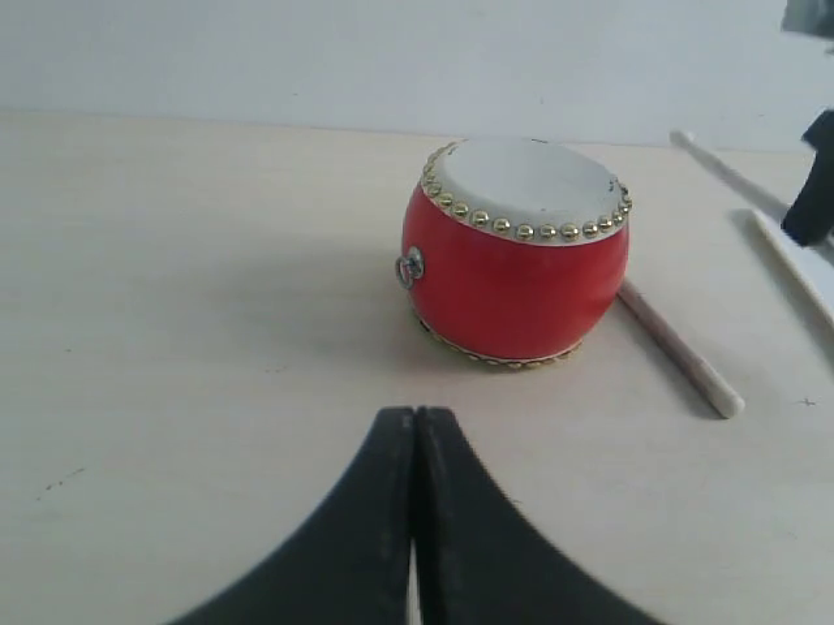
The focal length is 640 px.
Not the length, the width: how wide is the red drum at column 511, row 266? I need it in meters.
0.133 m
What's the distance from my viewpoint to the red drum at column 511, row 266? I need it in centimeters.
34.5 cm
